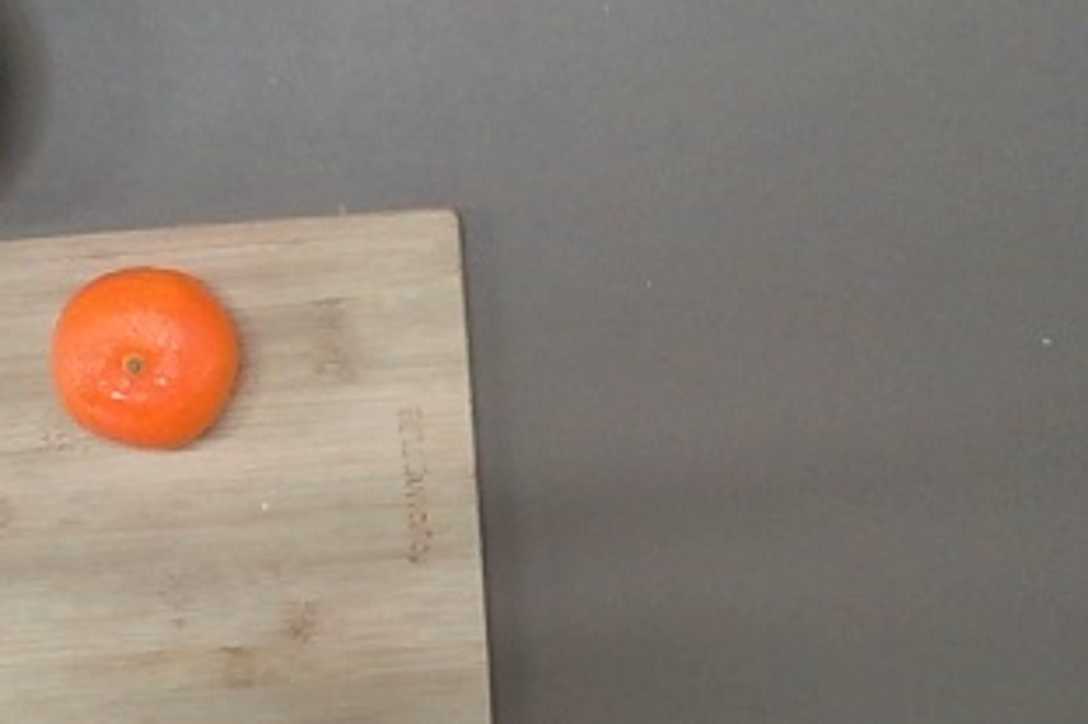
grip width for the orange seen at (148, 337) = 7.3 centimetres
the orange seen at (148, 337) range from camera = 52.6 centimetres
